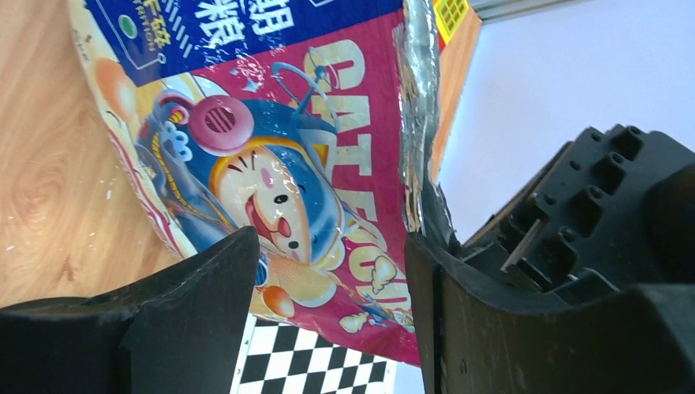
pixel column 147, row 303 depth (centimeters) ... 7.1
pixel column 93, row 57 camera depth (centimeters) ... 21.5
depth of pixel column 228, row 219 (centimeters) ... 22.0
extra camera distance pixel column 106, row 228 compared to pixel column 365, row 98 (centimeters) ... 18.1
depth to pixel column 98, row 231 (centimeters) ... 32.2
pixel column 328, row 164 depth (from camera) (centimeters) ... 16.7
